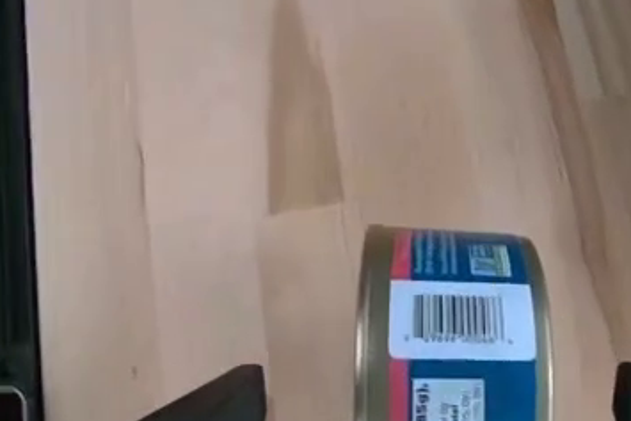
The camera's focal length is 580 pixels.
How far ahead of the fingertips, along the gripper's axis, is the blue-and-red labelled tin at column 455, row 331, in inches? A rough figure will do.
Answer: Roughly 1 in ahead of the tips.
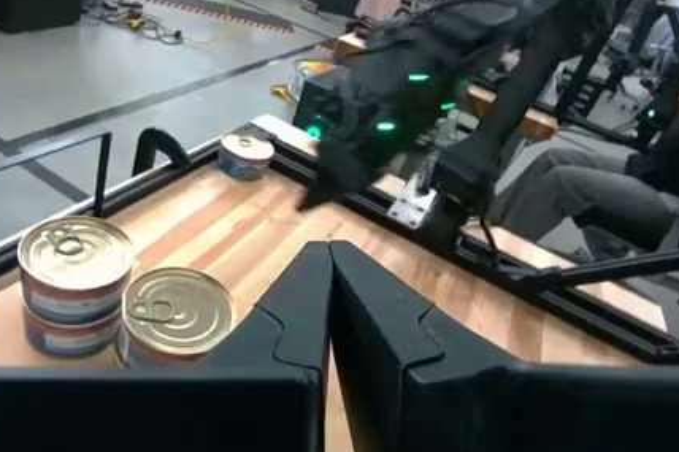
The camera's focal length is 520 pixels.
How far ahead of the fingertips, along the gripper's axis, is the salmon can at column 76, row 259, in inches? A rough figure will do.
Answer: Roughly 10 in ahead of the tips.
